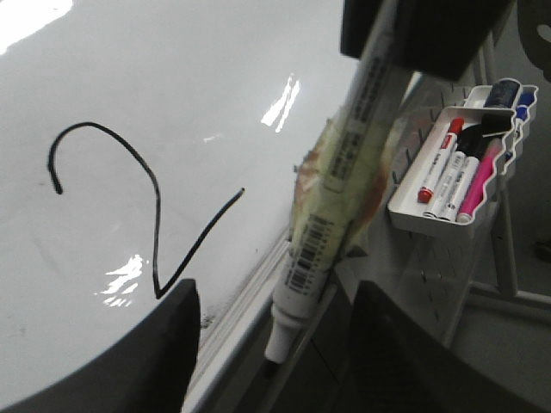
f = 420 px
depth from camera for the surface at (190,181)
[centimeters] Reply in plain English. From the viewpoint of this photo, the surface at (190,181) is 25.0 centimeters away.
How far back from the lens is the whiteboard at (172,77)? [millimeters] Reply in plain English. In this image, the depth of the whiteboard at (172,77) is roughly 268 millimeters.
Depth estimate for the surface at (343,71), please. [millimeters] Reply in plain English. The distance between the lens and the surface at (343,71) is 334 millimeters.
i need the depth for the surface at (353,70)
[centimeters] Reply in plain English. From the lens, the surface at (353,70) is about 33.8 centimeters away.
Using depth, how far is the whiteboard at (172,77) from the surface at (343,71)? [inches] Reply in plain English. The estimated distance from the surface at (343,71) to the whiteboard at (172,77) is 5.4 inches.
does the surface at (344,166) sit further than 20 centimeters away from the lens Nope.
